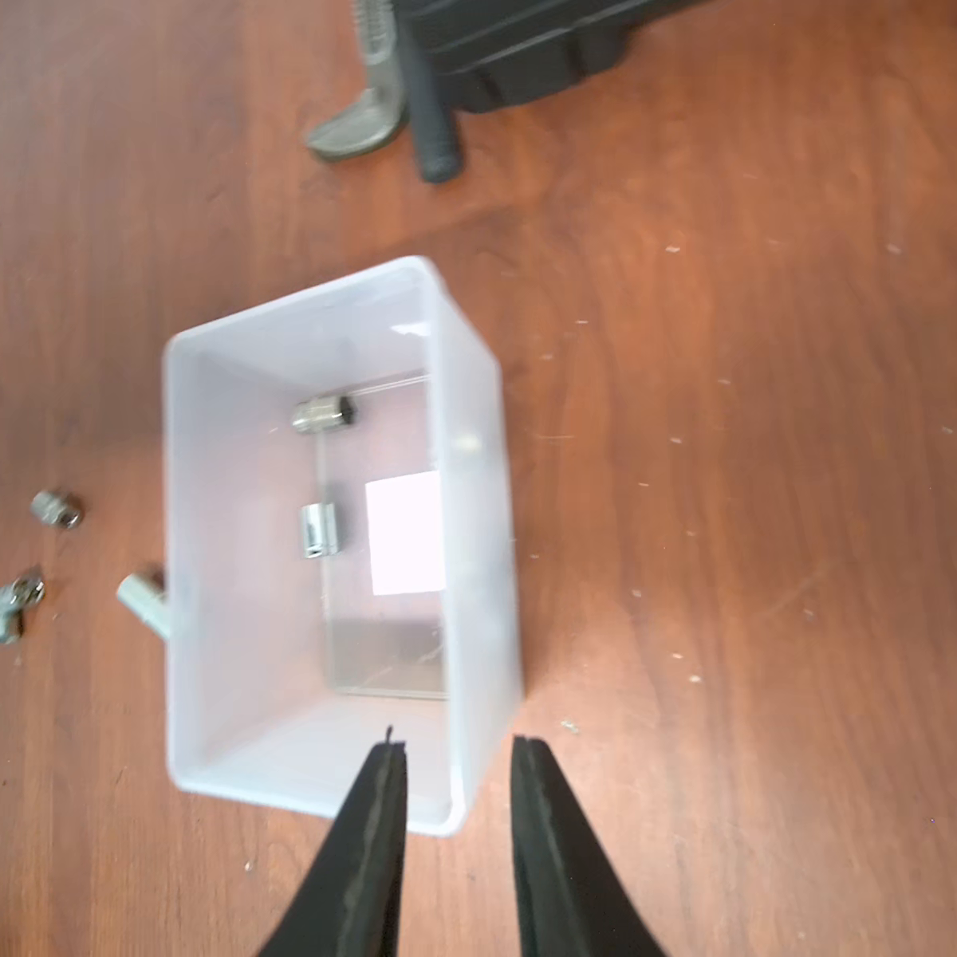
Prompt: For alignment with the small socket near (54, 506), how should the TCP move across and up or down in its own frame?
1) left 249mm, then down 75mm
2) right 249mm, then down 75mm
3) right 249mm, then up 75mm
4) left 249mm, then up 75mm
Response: 1

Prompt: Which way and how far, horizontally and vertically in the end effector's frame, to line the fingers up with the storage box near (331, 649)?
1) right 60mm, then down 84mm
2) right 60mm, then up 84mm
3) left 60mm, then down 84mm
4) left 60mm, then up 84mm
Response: 3

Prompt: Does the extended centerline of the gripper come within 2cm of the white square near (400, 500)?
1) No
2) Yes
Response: 1

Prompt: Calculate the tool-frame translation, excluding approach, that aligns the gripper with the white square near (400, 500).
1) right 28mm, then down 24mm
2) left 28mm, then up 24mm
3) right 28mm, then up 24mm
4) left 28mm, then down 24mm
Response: 4

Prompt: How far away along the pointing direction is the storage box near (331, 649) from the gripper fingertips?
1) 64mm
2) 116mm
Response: 2

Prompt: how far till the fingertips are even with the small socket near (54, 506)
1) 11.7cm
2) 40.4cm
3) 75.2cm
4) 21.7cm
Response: 4

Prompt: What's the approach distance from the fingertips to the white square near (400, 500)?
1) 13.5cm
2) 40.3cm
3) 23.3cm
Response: 1

